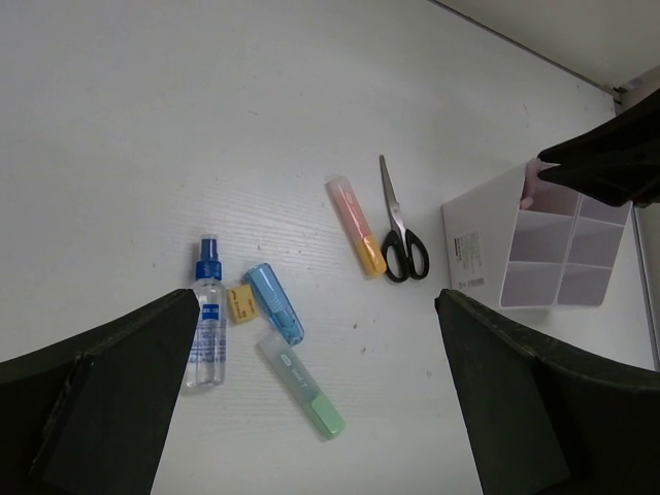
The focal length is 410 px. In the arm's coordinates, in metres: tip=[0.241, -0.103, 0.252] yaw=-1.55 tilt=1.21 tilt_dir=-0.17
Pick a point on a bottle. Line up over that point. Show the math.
Bottle: at (204, 371)
Where the gripper would land: (214, 336)
Offset right in the image ≈ -0.006 m
Offset up in the image ≈ -0.029 m
Image right, in the arm's axes = (cos(yaw), sin(yaw)) = (cos(-1.55), sin(-1.55)) = (0.021, -1.000)
Image up, in the arm's axes = (-sin(yaw), cos(yaw)) = (1.000, 0.021)
Move = offset right × image right + offset up × image up = -0.006 × (0.021, -1.000) + (-0.029) × (1.000, 0.021) = (-0.029, 0.005) m
Target = tip + move = (0.241, -0.103) + (-0.029, 0.005) = (0.212, -0.098) m
Distance to move = √((-0.029)² + 0.005²) = 0.029 m
Lined up to begin with (within 0.02 m)? 0.029 ≥ 0.02, so no
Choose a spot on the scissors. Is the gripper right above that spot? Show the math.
Scissors: at (399, 239)
Where the gripper would land: (214, 336)
Offset right in the image ≈ 0.206 m
Offset up in the image ≈ 0.117 m
Image right, in the arm's axes = (cos(yaw), sin(yaw)) = (cos(-1.55), sin(-1.55)) = (0.021, -1.000)
Image up, in the arm's axes = (-sin(yaw), cos(yaw)) = (1.000, 0.021)
Move = offset right × image right + offset up × image up = 0.206 × (0.021, -1.000) + 0.117 × (1.000, 0.021) = (0.121, -0.204) m
Target = tip + move = (0.241, -0.103) + (0.121, -0.204) = (0.362, -0.307) m
Distance to move = √(0.121² + (-0.204)²) = 0.237 m
Lined up (within 0.02 m)? 0.237 ≥ 0.02, so no
